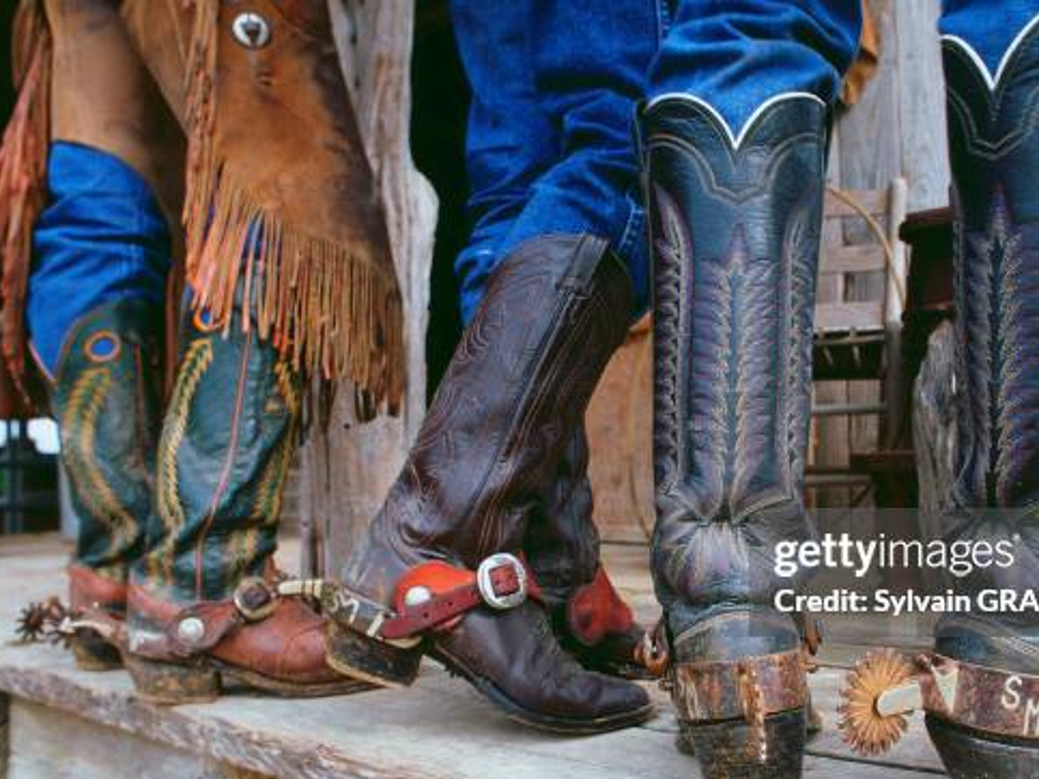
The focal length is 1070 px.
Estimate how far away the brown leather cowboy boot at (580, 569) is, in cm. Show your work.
Endpoints: (574, 432), (647, 678)
Actual size ≈ 32.4 cm
Size in the image = √((647 − 574)² + (678 − 432)²) = 257 px
Depth = focal length × actual size / size in the image = 1070 × 32.4 / 257 = 134.9 cm
